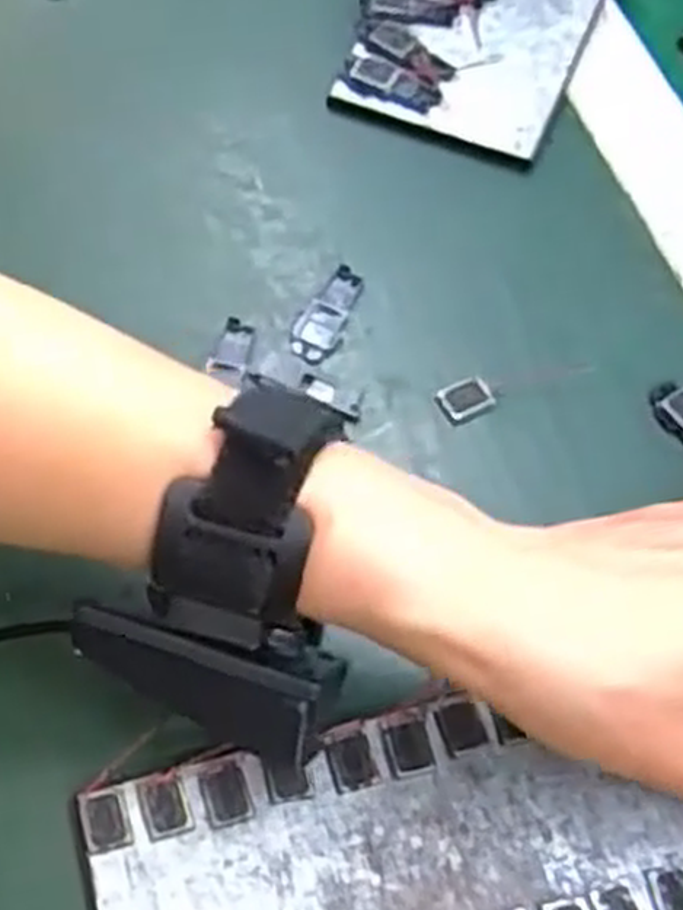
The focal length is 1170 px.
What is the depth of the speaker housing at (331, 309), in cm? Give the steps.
Edge pixels: (361, 277), (297, 357)
Physical size ≈ 3.6 cm
Size in the image = √((361 − 297)² + (357 − 277)²) = 102 px
Distance = focal length × physical size / size in the image = 1170 × 3.6 / 102 = 41.3 cm
